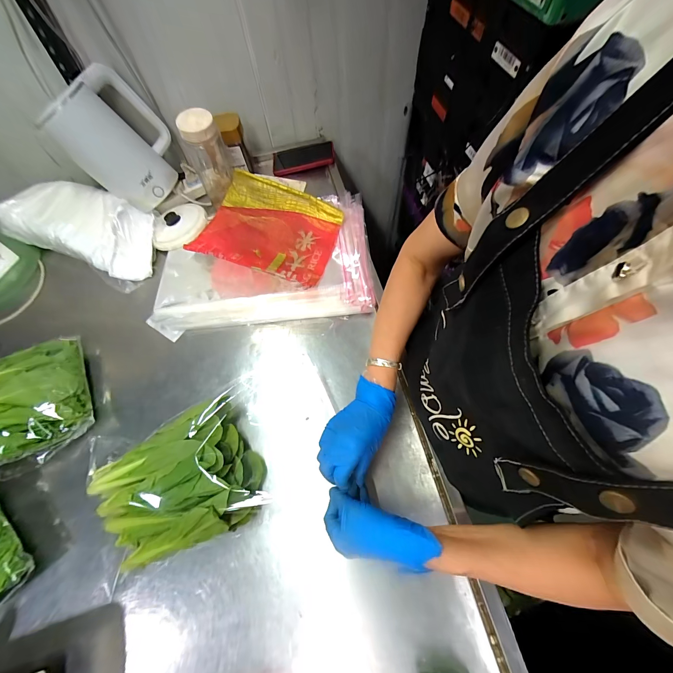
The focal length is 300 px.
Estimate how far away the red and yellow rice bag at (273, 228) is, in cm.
63.4
